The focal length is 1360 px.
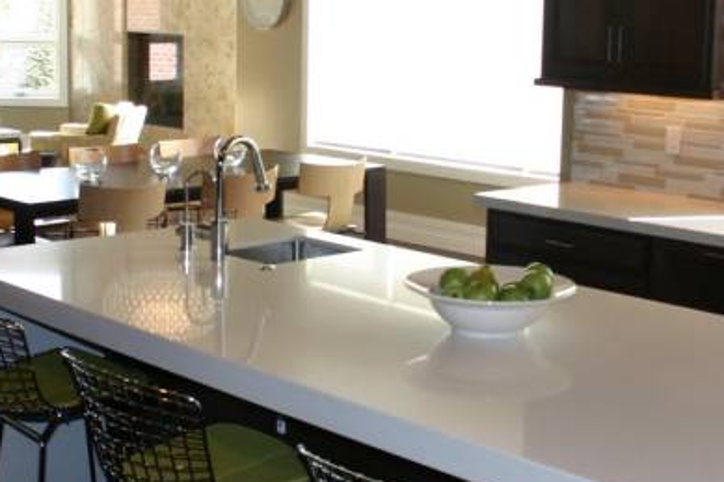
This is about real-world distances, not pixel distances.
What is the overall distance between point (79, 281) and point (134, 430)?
0.87m

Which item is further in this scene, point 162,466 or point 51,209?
point 51,209

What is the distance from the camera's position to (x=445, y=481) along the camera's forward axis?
3.16m

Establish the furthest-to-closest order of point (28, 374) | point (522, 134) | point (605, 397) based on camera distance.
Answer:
point (522, 134), point (28, 374), point (605, 397)

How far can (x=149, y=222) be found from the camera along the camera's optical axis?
6.80 meters

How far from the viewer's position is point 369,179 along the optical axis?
7732mm

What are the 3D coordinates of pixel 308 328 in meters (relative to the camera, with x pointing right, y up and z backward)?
(-0.13, -0.21, -3.27)

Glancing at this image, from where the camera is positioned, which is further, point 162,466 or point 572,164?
point 572,164

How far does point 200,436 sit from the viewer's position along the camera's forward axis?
308 centimetres

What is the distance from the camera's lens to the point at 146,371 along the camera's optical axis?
150 inches

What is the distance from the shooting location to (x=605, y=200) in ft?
18.6

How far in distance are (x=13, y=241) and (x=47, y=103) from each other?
6306mm

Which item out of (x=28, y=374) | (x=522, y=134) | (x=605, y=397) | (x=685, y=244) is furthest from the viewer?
(x=522, y=134)

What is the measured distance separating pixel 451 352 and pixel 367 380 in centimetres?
31

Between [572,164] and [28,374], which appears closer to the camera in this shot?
[28,374]

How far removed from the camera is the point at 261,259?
4.33 metres

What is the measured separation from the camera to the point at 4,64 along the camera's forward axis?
13173mm

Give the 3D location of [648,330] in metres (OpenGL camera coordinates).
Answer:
(0.71, -0.22, -3.34)

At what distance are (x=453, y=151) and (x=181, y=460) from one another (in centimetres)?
635

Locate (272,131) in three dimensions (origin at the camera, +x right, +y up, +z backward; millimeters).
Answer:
(-703, 864, -10706)

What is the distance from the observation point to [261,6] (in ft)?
34.5

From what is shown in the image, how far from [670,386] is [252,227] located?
2164 millimetres

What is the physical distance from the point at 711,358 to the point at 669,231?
6.67 feet
